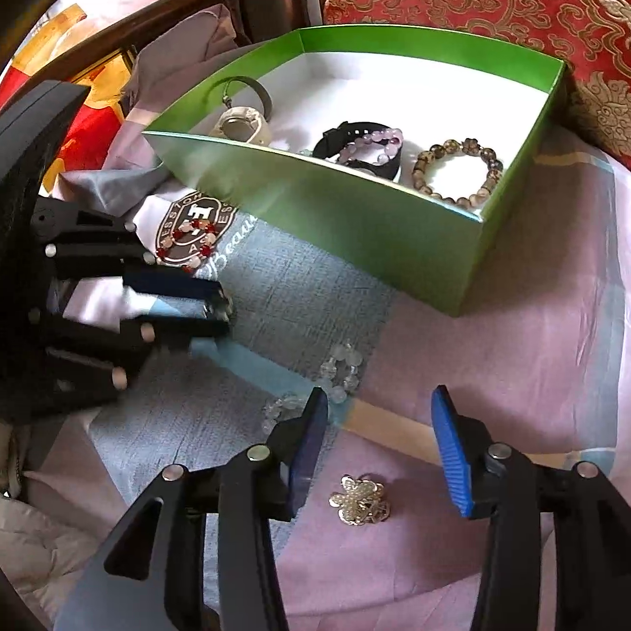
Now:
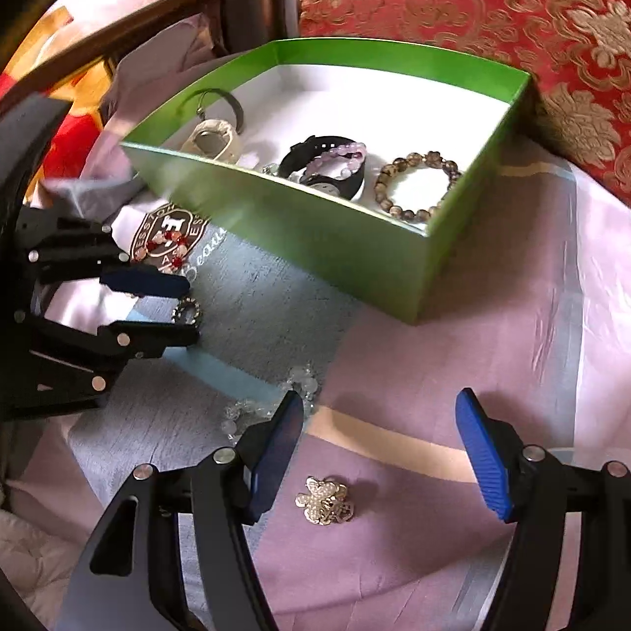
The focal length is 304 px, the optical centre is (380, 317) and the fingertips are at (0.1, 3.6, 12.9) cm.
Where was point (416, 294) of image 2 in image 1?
[461, 283]
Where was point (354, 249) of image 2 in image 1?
[395, 235]
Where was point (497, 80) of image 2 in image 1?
[531, 68]
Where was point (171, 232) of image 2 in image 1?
[198, 221]
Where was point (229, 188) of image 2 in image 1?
[261, 172]
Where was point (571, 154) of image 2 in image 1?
[606, 145]
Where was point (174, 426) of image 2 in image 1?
[201, 420]
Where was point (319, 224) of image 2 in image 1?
[358, 209]
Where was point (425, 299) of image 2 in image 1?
[468, 291]
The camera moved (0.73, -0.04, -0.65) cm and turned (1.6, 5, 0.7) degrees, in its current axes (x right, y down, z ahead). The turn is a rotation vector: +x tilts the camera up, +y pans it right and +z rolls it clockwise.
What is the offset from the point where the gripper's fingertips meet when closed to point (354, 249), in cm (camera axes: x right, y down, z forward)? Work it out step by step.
In image 1: (395, 235)
Lens distortion: too large to triangulate
Depth ≈ 11.6 cm
Right of the camera = (x - centre x) × depth / focal length = (354 - 380) × 11.6 / 304 = -1.0 cm
Down from the camera = (y - centre y) × depth / focal length = (249 - 317) × 11.6 / 304 = -2.6 cm
From the fingertips = (right, down, depth) - fingertips = (-1.0, -2.6, 11.6) - (0.1, 3.6, 12.9) = (-1.1, -6.2, -1.3) cm
Is that point where the fingertips would close? no
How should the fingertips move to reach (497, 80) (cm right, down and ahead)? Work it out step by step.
In image 1: (531, 68)
Lens distortion: too large to triangulate
Depth ≈ 17.0 cm
Right of the camera ≈ 9.2 cm
Down from the camera ≈ -18.6 cm
From the fingertips = (right, down, depth) - fingertips = (9.2, -18.6, 17.0) - (0.1, 3.6, 12.9) = (9.1, -22.2, 4.1) cm
Is that point where the fingertips would close? no
